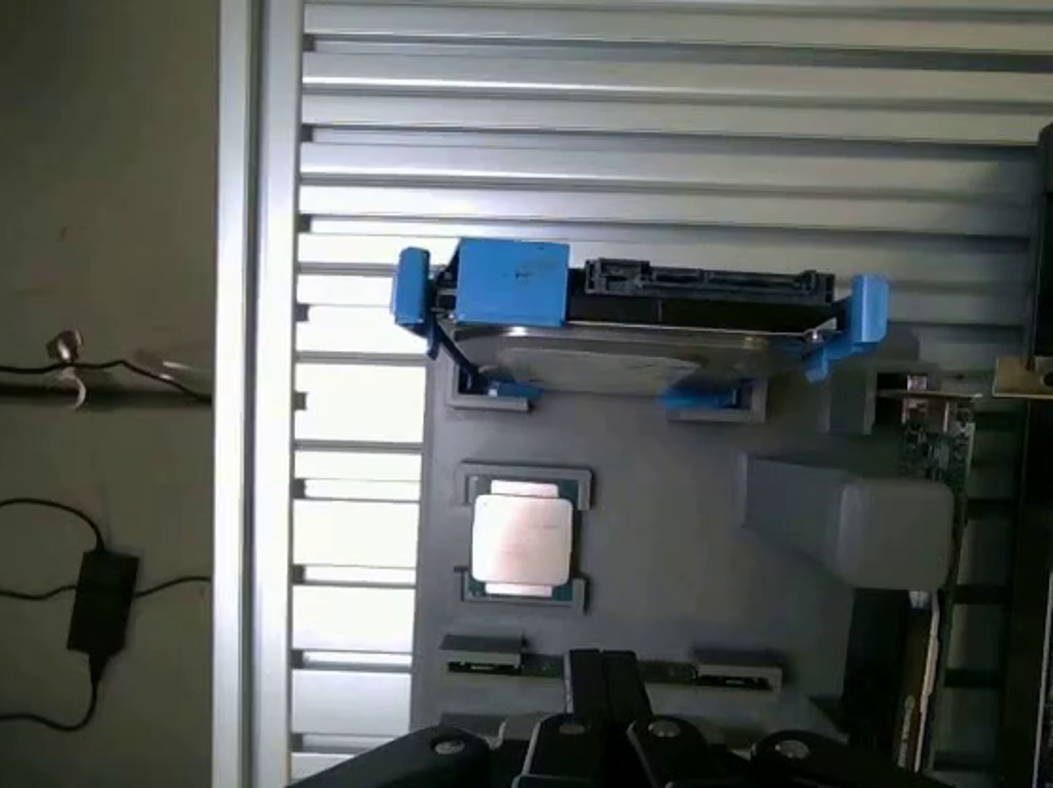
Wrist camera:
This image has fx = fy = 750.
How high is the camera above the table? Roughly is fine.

Approx. 34 centimetres

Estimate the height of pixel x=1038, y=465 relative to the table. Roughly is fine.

Approx. 2 centimetres

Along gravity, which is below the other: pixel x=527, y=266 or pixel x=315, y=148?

Pixel x=315, y=148

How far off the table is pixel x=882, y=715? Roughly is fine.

Approx. 7 centimetres

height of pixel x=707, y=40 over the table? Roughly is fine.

Approx. 0 centimetres

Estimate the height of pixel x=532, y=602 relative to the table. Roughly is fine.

Approx. 2 centimetres

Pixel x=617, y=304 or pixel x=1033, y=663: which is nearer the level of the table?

Pixel x=1033, y=663

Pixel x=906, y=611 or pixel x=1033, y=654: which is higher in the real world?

Pixel x=906, y=611

